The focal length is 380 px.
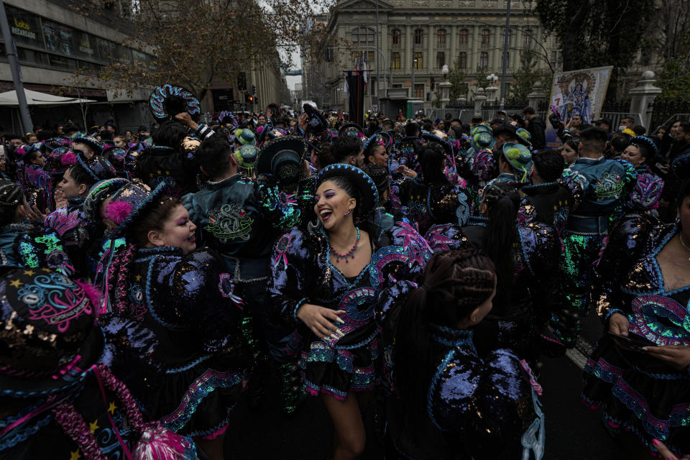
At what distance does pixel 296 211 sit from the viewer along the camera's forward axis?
319 cm

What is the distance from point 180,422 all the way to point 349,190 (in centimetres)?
173

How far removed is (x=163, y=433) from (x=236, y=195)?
6.78 feet

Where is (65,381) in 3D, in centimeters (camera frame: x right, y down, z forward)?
(-90, 49, 122)

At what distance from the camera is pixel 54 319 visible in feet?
3.75

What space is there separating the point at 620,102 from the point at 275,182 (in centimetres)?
1650

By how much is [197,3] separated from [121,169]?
42.4 feet

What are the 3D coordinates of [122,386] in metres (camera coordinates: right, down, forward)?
(-0.85, 0.60, 1.45)

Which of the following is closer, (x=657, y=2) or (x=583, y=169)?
(x=583, y=169)

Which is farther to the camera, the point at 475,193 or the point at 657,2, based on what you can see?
the point at 657,2

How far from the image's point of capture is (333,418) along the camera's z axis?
2.41m

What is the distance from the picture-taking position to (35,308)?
1113 mm

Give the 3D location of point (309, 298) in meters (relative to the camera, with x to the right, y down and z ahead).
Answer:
(-0.23, 0.45, 2.48)

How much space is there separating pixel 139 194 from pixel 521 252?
107 inches

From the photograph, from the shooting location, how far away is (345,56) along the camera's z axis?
67.6 meters

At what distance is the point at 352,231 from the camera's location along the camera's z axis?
2.56m

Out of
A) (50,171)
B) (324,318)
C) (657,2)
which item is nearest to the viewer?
(324,318)

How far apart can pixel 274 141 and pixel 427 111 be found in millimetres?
27175

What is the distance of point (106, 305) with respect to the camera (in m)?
2.22

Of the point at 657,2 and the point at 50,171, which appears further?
the point at 657,2

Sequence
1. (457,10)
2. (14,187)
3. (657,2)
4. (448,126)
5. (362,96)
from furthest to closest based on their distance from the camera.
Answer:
(457,10) > (657,2) > (448,126) > (362,96) > (14,187)

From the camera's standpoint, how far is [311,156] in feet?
19.4

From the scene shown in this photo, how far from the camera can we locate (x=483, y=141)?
7.49 metres
